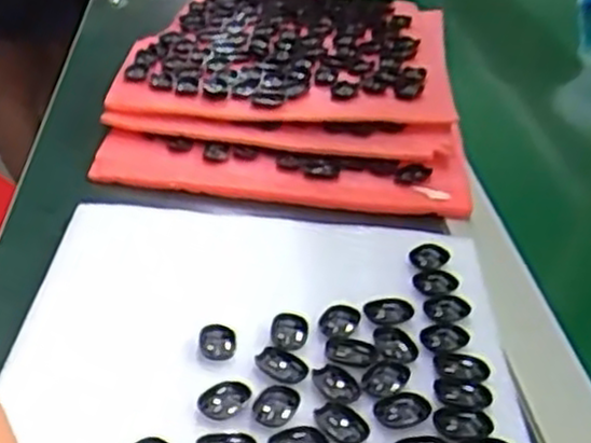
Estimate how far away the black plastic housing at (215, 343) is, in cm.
43.0
